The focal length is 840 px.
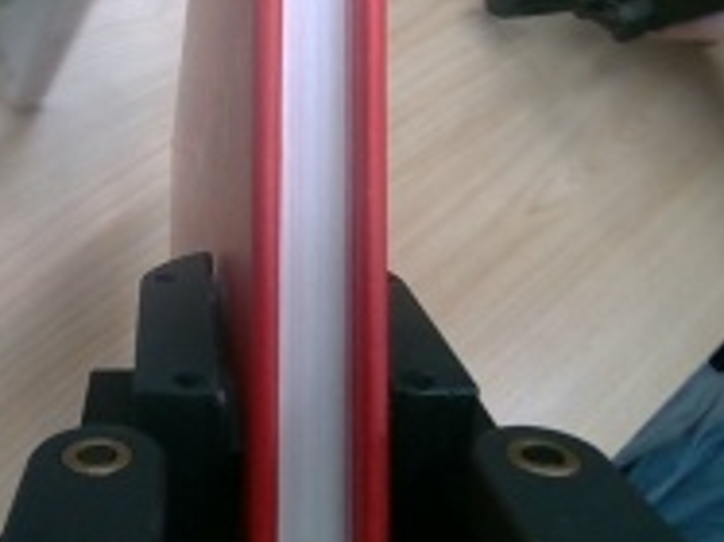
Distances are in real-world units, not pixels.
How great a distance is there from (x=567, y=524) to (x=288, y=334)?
0.03m

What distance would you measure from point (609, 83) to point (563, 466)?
1.474 feet

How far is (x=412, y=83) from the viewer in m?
0.43

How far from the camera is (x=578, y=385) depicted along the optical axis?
45.7cm

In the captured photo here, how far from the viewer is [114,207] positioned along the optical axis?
34.1cm

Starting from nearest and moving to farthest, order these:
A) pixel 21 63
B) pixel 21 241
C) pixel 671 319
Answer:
pixel 21 63 → pixel 21 241 → pixel 671 319

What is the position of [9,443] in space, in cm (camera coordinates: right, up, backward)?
(-13.6, -6.7, -30.5)

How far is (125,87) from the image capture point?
352 mm

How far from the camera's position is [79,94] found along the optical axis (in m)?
0.34

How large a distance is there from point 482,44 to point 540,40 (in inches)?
1.50

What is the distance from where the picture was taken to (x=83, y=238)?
332 millimetres

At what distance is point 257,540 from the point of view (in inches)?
2.91

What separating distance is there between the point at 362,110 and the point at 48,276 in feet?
0.89

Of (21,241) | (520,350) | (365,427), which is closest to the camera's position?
(365,427)

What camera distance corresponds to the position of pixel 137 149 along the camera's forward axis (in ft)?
1.15

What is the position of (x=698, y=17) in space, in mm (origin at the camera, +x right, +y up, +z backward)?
(152, 117, -438)

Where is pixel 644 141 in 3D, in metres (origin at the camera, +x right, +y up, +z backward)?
(0.150, 0.070, -0.506)

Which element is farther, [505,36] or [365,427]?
[505,36]

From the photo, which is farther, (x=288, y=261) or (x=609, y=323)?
(x=609, y=323)

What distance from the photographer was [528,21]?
1.564 feet

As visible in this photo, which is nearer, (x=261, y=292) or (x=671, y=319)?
(x=261, y=292)

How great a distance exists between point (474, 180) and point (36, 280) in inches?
8.85
